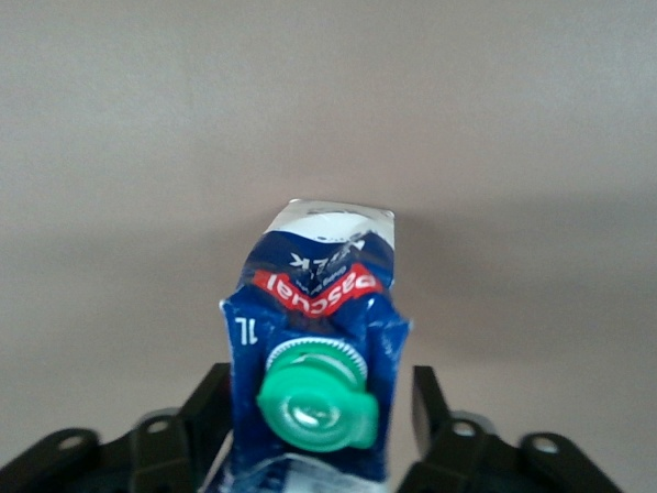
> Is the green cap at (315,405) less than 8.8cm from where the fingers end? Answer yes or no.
Yes
